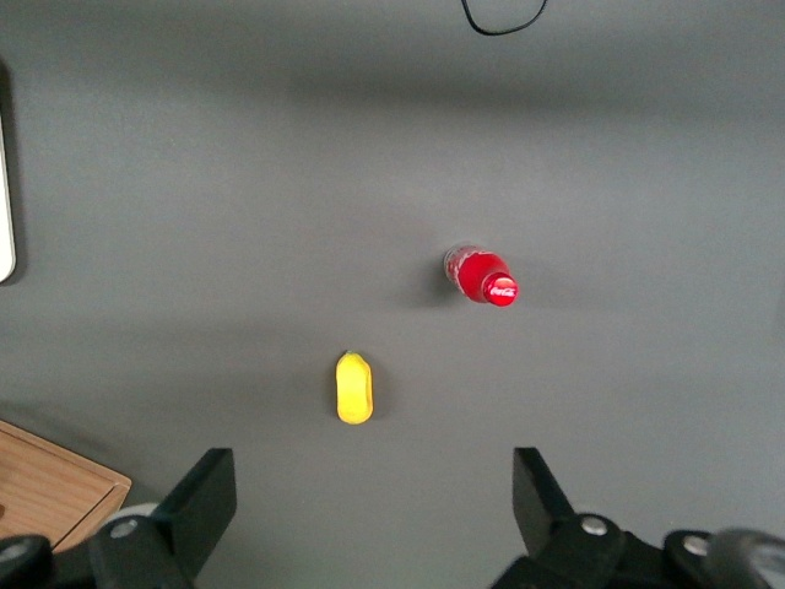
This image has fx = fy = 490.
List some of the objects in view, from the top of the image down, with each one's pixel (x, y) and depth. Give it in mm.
red soda bottle: [482, 275]; 458 mm
yellow plastic object: [353, 374]; 567 mm

